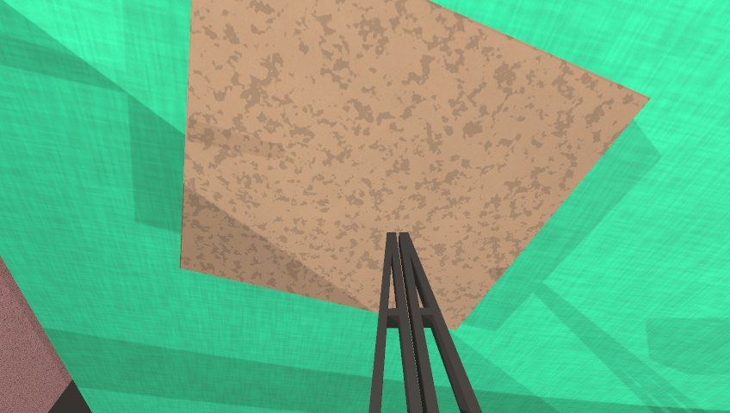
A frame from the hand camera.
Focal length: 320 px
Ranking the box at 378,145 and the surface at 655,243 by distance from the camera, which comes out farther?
I'd go with the surface at 655,243.
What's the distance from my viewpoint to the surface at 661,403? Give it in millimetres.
294 millimetres from the camera.
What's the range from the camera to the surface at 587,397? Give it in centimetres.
Approximately 28.7 centimetres.
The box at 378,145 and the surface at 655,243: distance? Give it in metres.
It comes to 0.181 metres.
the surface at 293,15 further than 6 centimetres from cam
yes
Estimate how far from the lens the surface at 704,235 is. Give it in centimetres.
Somewhere near 18.2 centimetres.
